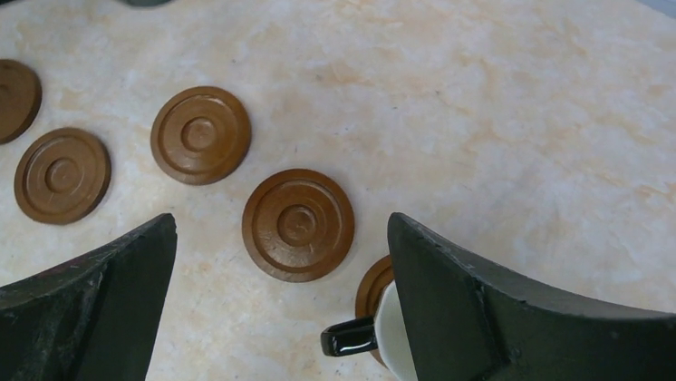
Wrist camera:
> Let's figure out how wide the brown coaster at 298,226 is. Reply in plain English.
Just about 10.8 cm.
